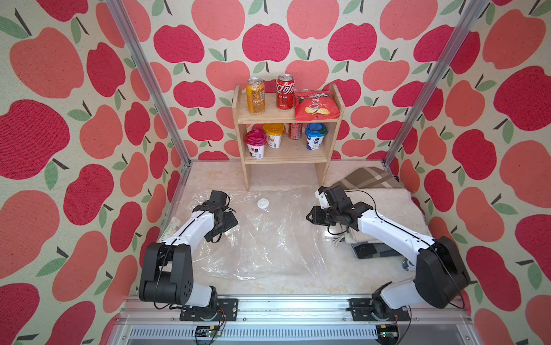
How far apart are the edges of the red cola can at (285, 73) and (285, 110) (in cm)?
12.6
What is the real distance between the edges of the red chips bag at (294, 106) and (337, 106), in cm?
16.0
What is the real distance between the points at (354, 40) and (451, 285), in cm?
85.2
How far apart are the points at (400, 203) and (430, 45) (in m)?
0.633
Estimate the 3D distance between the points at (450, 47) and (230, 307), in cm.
125.9
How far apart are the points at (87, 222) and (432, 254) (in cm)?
89.0
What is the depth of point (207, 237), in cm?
82.4
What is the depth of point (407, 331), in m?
0.704
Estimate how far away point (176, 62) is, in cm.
86.5
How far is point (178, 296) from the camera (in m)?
0.431
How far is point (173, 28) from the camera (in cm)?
77.0
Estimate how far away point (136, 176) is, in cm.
91.0
